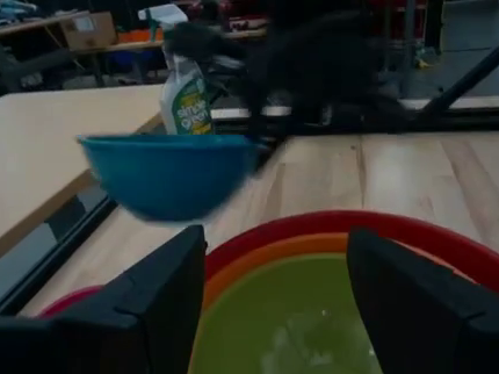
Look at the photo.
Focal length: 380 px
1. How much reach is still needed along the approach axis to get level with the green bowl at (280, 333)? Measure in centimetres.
approximately 14 centimetres
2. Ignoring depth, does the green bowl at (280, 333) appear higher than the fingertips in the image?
no
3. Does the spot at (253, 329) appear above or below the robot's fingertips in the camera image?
below
